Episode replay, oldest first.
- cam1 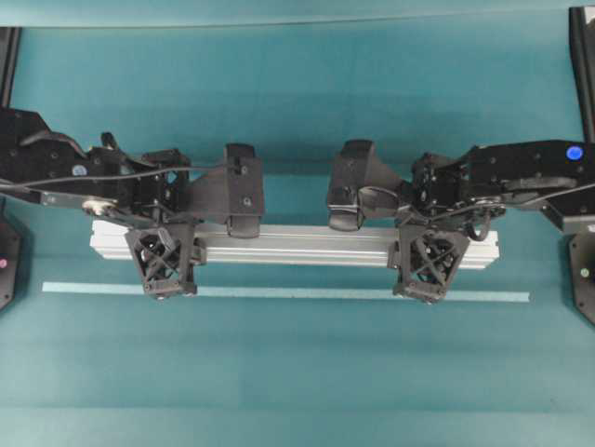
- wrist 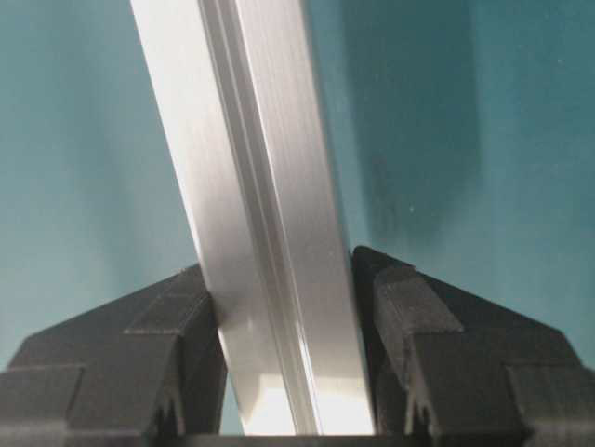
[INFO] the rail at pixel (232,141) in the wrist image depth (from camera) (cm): 12
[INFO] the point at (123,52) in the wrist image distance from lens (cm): 25
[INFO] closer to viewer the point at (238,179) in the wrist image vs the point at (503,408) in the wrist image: point at (503,408) in the wrist image
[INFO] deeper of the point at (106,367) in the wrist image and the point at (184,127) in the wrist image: point at (184,127) in the wrist image
